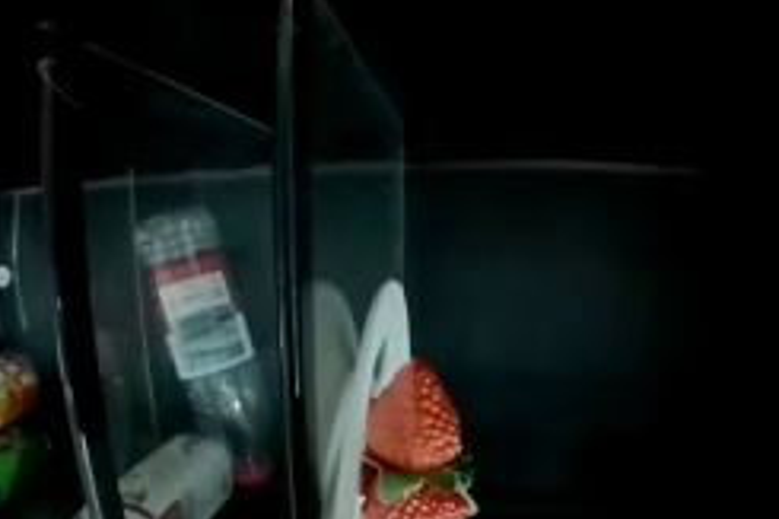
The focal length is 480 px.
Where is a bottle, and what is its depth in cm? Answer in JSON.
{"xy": [179, 246], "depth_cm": 34.5}
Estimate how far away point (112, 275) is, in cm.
35.8
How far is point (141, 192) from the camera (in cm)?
35.3
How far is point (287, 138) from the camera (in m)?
0.102
